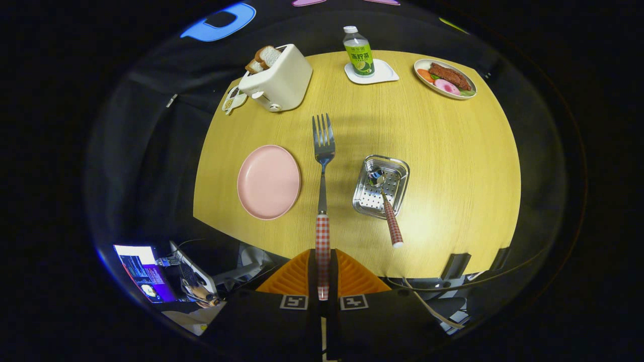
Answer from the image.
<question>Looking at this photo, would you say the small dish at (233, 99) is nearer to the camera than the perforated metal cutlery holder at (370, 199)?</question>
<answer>No.</answer>
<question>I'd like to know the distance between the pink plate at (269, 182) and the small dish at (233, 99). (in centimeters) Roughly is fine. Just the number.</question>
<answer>49</answer>
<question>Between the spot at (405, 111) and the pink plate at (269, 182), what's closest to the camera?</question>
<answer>spot at (405, 111)</answer>
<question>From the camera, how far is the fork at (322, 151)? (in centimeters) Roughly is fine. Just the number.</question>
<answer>18</answer>
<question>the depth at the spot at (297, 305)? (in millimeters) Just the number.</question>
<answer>55</answer>
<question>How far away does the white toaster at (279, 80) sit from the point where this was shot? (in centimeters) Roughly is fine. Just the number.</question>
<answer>29</answer>
